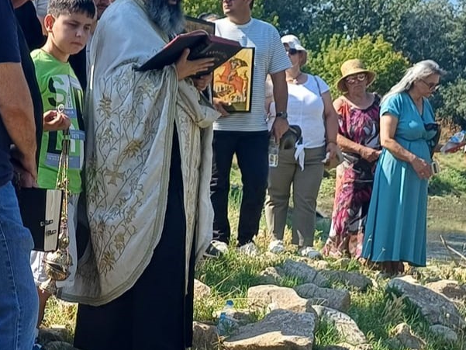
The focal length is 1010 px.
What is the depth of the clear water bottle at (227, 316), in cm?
519.1
